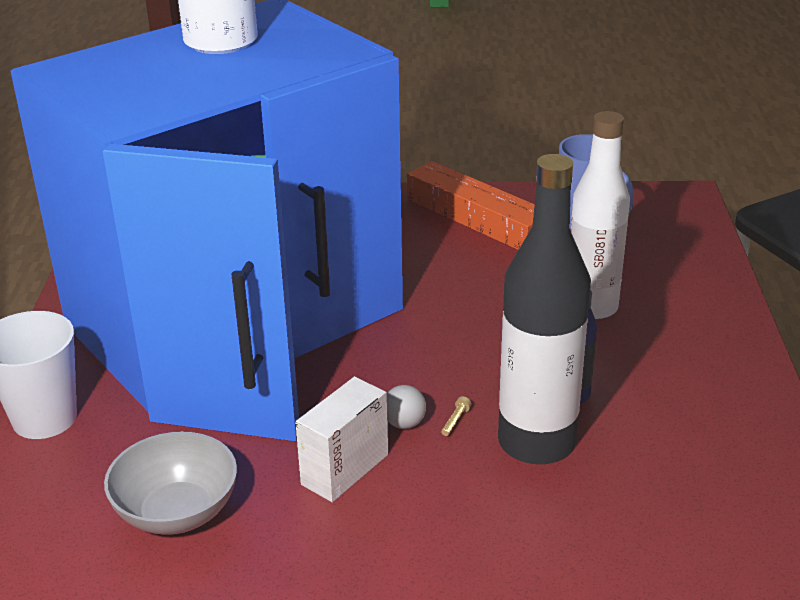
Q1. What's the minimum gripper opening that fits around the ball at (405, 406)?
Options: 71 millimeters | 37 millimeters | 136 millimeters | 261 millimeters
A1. 37 millimeters

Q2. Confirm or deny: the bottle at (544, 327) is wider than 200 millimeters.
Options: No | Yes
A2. No

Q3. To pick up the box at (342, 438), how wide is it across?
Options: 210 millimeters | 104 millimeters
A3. 104 millimeters

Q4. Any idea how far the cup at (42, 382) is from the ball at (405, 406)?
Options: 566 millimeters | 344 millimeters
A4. 344 millimeters

